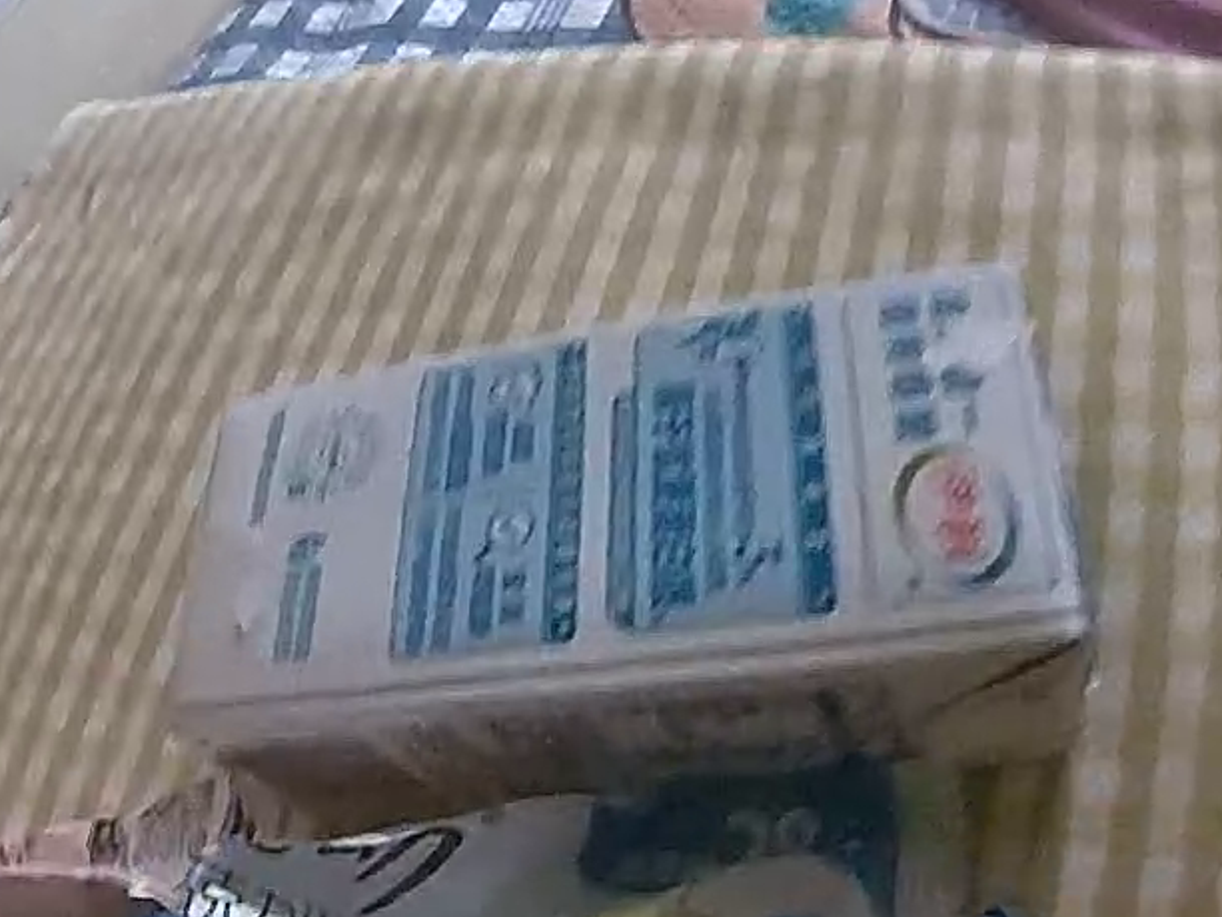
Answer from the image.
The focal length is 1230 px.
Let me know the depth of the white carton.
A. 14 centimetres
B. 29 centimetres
A. 14 centimetres
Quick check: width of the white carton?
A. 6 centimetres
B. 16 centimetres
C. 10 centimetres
A. 6 centimetres
